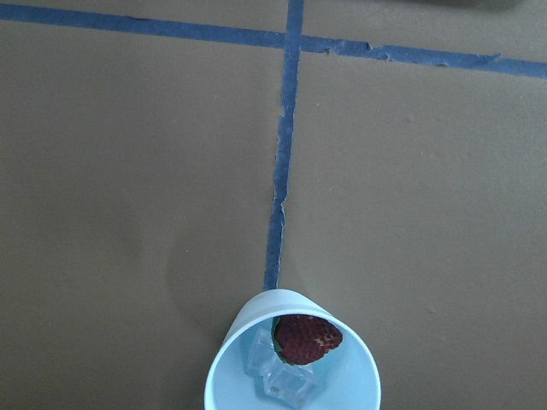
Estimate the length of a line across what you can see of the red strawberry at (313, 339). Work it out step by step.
True size: about 3.7 cm
Endpoints: (273, 339), (341, 339)
Size in the image = 341 - 273 = 68 px
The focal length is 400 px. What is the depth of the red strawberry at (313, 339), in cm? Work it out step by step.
Distance = focal length * true size / size in the image = 400 * 3.7 / 68 = 21.8 cm
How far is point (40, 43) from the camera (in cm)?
24.0
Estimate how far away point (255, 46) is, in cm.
24.8
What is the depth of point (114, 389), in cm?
24.9
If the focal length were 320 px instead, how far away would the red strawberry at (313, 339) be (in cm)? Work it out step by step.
Distance = focal length * true size / size in the image = 320 * 3.7 / 68 = 17.4 cm
